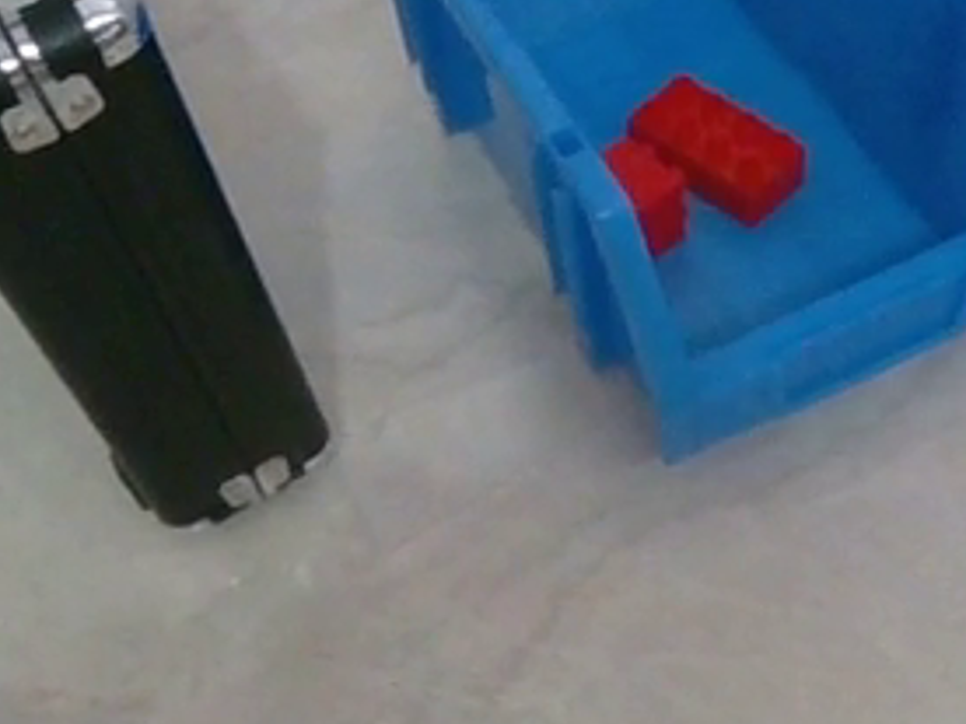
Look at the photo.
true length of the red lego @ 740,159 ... 6.9cm
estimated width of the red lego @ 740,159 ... 3.5cm
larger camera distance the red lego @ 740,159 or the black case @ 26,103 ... the red lego
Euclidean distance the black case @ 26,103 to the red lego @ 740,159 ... 28.0cm
